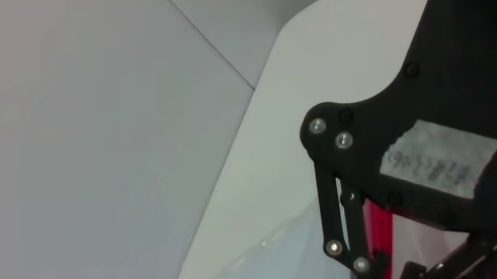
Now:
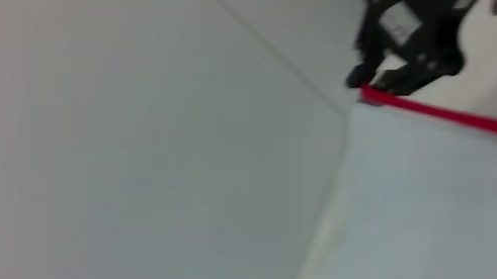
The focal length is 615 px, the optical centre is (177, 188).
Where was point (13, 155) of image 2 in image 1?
out of view
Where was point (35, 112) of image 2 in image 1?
out of view
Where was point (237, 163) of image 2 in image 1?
[135, 123]
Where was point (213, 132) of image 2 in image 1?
[110, 90]
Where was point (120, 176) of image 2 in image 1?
[7, 134]
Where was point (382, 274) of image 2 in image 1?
[276, 237]
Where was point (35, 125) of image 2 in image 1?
out of view
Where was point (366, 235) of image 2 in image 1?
[263, 198]
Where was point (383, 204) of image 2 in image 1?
[279, 168]
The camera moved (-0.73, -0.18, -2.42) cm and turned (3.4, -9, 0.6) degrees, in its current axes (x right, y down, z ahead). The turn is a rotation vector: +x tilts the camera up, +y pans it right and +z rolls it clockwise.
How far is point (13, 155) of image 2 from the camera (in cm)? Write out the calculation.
In image 1: out of view, so can't triangulate
Estimated depth ≈ 46.7 cm
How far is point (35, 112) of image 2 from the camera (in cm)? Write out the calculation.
In image 1: out of view, so can't triangulate
Estimated depth ≈ 48.7 cm
